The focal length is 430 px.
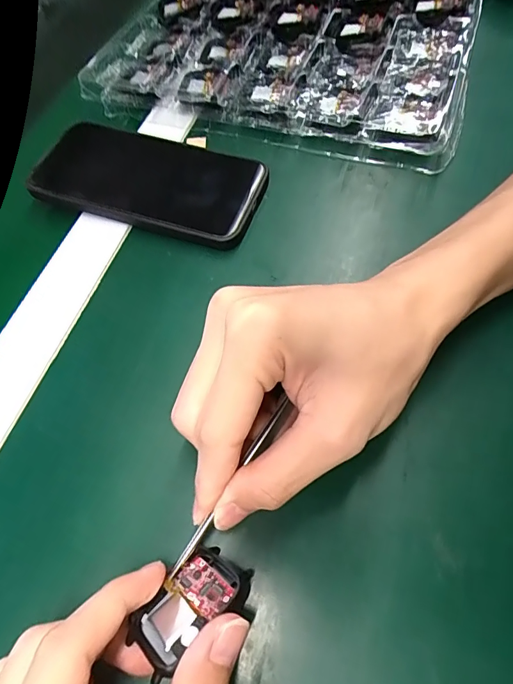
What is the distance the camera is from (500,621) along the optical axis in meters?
0.18

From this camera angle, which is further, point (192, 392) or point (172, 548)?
point (172, 548)

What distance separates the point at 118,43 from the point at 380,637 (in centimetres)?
46.3

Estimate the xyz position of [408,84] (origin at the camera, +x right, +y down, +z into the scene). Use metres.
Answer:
(0.117, -0.200, 0.332)

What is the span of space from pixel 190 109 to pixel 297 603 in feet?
1.14

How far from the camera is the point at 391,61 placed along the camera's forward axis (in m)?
0.35

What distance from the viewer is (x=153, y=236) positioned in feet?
0.96

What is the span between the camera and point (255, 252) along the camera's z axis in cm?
28.1

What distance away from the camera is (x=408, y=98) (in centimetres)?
32.2

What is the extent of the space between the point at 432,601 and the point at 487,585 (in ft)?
0.09

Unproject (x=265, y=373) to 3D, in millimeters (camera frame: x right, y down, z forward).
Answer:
(4, 12, 163)

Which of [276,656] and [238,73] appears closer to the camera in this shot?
[276,656]

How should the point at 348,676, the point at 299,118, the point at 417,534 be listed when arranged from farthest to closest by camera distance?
the point at 299,118 → the point at 417,534 → the point at 348,676

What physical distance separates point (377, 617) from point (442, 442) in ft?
0.28

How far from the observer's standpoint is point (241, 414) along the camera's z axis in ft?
0.55

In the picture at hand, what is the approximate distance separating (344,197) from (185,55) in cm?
19.5

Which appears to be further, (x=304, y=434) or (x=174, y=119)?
(x=174, y=119)

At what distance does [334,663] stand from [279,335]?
0.14m

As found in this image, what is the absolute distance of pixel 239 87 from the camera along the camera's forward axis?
1.110 ft

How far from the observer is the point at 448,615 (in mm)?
185

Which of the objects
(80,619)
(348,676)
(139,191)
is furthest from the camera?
(139,191)

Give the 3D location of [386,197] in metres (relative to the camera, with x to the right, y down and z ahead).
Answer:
(0.091, -0.102, 0.302)

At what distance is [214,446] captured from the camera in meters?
0.17
